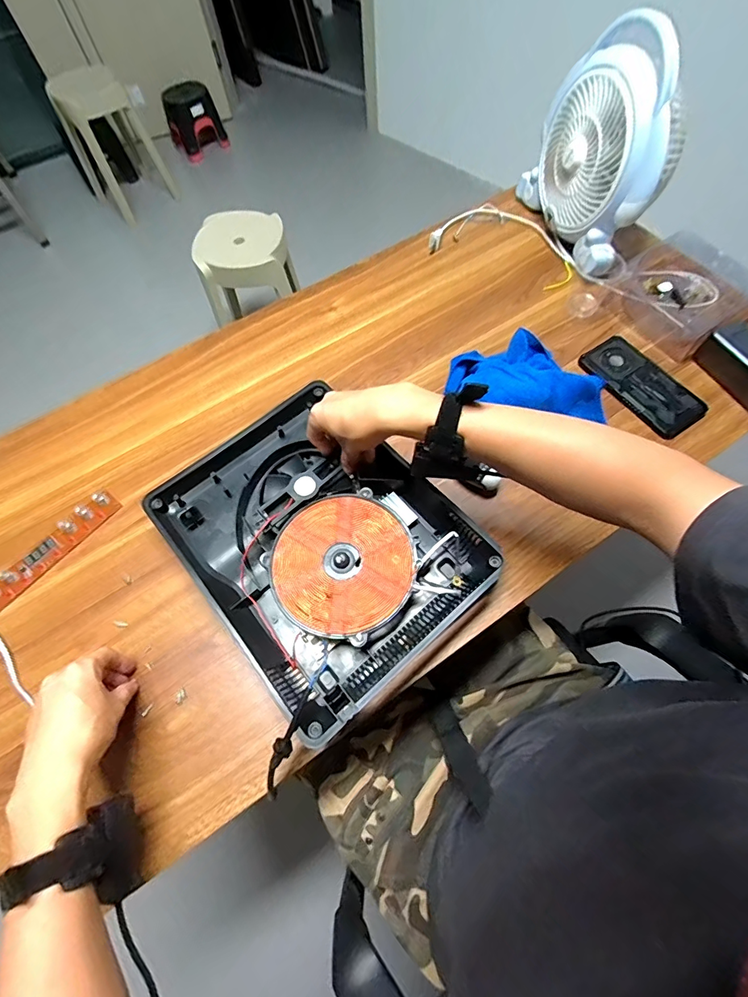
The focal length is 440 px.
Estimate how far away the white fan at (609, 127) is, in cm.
64.9
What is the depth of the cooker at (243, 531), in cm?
51.4
